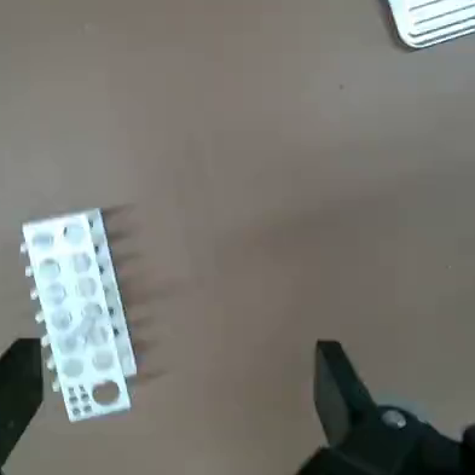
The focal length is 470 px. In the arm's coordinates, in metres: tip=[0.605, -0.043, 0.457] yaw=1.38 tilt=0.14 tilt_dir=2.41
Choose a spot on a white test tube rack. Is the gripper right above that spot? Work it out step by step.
White test tube rack: at (77, 314)
Going straight down, the gripper lands at: (180, 231)
Error right in the image ≈ -0.113 m
Error up in the image ≈ -0.082 m
Image right, in the arm's axes = (cos(yaw), sin(yaw)) = (cos(1.38), sin(1.38)) = (0.190, 0.982)
Image up, in the arm's axes = (-sin(yaw), cos(yaw)) = (-0.982, 0.190)
Move = error right * image right + error up * image up = -0.113 * (0.190, 0.982) + (-0.082) * (-0.982, 0.190) = (0.059, -0.127) m
Target = tip + move = (0.605, -0.043) + (0.059, -0.127) = (0.664, -0.170) m
Distance to move = sqrt(0.059^2 + (-0.127)^2) = 0.140 m
Lined up (within 0.02 m)? 0.140 >= 0.02, so no
